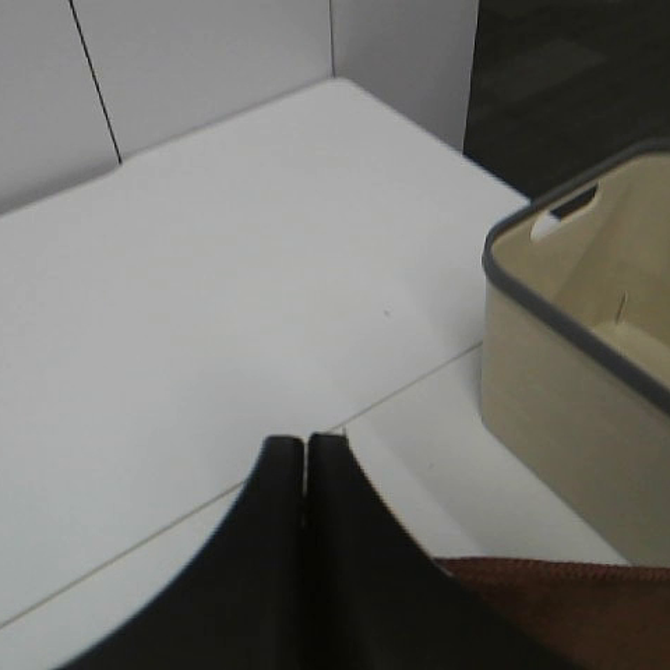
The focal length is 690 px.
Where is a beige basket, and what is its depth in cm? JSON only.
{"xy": [616, 369], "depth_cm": 45.9}
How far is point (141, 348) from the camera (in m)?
0.800
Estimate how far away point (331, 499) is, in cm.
9.4
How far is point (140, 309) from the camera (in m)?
0.846
